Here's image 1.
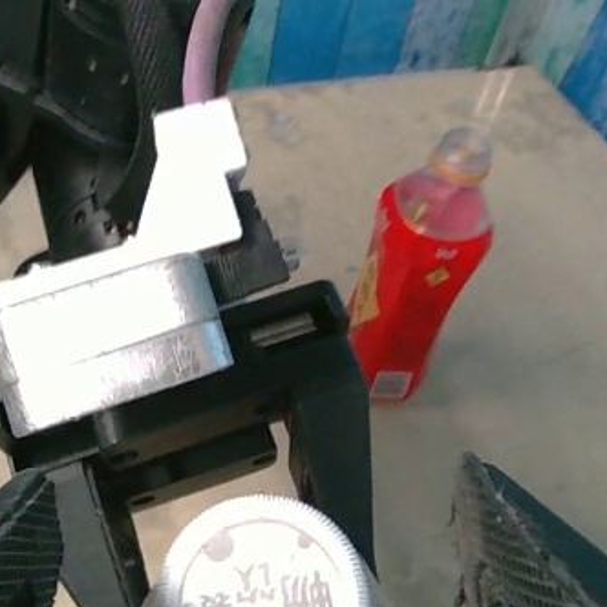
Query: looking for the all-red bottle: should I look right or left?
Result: right
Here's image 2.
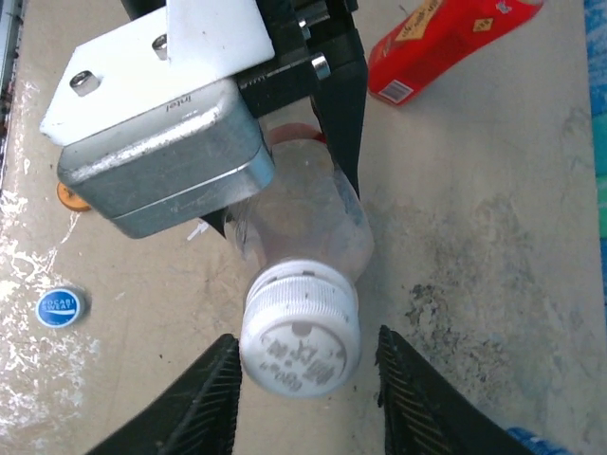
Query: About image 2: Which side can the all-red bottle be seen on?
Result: right
